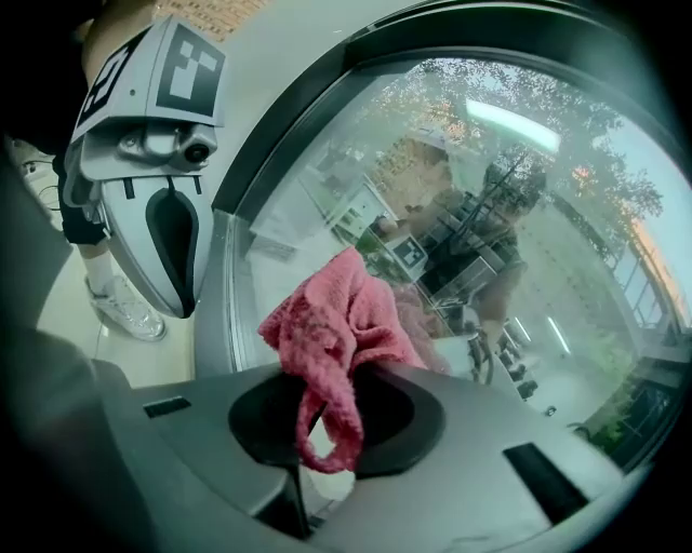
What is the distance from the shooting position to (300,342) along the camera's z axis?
3.25 inches

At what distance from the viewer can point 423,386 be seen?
0.197ft

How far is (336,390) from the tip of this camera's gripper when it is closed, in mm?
33

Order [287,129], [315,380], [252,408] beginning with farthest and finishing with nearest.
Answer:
[287,129]
[315,380]
[252,408]

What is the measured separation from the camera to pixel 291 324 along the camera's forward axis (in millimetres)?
89

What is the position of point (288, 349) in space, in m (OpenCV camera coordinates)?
(-0.031, 0.041, 0.083)

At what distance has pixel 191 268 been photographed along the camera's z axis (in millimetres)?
99

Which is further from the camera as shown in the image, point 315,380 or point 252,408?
point 315,380

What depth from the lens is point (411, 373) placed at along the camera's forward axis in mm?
72

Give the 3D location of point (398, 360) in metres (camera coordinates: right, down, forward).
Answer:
(0.032, 0.050, 0.086)

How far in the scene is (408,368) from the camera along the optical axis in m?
0.076

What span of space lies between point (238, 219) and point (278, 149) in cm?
31.1

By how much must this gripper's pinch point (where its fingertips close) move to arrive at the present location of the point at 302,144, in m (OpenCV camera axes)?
(-0.137, -0.515, 0.362)

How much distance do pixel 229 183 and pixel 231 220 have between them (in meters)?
0.152

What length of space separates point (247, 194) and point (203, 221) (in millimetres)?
533

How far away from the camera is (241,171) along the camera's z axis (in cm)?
44.8

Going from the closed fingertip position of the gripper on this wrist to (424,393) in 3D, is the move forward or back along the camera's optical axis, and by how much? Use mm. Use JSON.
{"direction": "back", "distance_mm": 51}

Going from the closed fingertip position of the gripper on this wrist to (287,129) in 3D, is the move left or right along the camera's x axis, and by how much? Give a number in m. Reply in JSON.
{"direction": "left", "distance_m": 0.178}

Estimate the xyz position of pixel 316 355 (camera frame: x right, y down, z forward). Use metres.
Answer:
(-0.014, 0.041, 0.078)

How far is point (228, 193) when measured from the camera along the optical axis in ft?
1.584

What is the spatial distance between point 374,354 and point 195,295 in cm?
13.3

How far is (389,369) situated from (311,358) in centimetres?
4.1

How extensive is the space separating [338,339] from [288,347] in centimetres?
2.9

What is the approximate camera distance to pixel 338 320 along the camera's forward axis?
8.5cm

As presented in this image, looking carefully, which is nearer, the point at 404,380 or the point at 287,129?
the point at 404,380

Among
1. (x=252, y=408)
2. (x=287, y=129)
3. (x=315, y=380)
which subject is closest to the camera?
(x=252, y=408)
